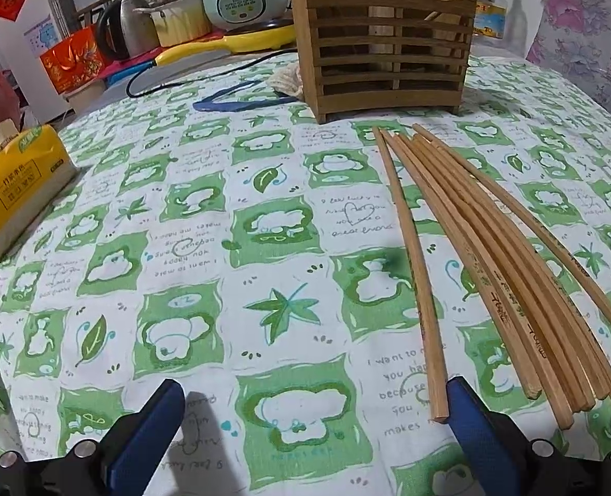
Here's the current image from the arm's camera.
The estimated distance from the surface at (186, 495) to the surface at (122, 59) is 41 in.
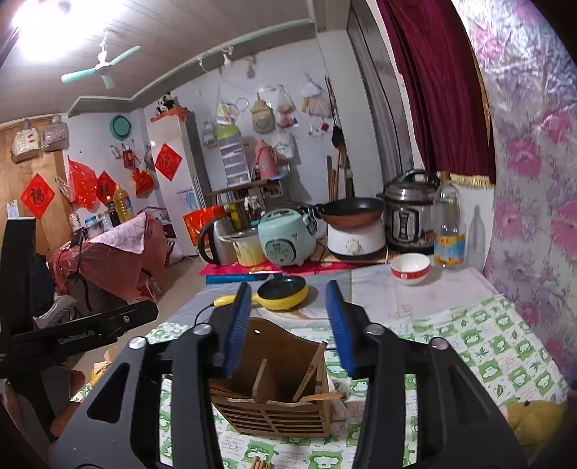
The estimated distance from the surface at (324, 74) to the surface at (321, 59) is 7 in.
